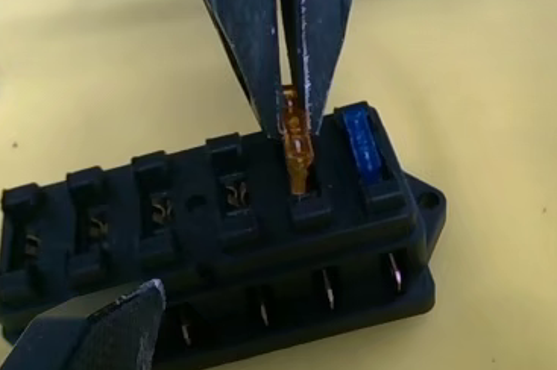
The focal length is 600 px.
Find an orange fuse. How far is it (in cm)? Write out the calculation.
Location: (296, 144)
Endpoints: (292, 83), (302, 195)
Span in pixels = √((302 - 292)² + (195 - 83)²) = 112 px
Real span ≈ 2.3 cm
Distance = focal length · real span / span in pixels = 600 · 2.3 / 112 = 12.3 cm
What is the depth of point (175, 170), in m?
0.138
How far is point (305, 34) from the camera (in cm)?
11.4
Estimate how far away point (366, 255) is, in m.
0.126
